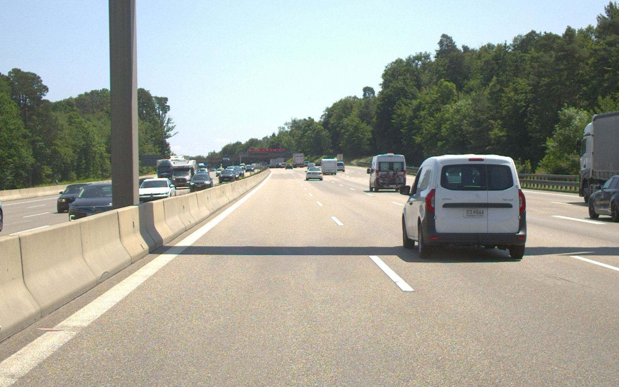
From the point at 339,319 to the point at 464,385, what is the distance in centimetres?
373

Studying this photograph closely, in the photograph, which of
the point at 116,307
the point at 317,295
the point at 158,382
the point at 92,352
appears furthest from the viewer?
the point at 317,295

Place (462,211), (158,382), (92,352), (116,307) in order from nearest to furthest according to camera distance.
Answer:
(158,382)
(92,352)
(116,307)
(462,211)

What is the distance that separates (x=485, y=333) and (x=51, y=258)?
16.0 ft

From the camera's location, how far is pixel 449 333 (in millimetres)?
11193

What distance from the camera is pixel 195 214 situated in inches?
1211

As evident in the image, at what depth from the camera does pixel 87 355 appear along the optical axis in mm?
9672

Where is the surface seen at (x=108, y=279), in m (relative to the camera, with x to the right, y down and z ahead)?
(-2.66, 1.13, 15.87)

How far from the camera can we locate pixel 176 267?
60.1 feet

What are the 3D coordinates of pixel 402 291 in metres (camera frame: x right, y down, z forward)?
(1.16, 1.21, 14.93)

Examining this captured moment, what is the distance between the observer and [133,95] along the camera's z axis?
81.0 ft

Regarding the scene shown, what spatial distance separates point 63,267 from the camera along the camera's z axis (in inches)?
538

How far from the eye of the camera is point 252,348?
10109 mm

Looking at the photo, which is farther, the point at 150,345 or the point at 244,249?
the point at 244,249

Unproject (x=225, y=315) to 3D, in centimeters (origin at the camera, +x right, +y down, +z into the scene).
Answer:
(-88, 127, 1258)

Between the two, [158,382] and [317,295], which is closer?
[158,382]

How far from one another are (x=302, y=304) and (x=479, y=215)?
20.7 feet

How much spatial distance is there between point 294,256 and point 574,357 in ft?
35.8

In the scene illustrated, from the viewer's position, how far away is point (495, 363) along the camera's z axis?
9440mm

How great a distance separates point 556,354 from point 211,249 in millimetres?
12671

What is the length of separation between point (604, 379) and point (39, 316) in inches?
217

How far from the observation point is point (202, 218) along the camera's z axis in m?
31.7

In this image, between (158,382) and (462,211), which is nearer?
(158,382)
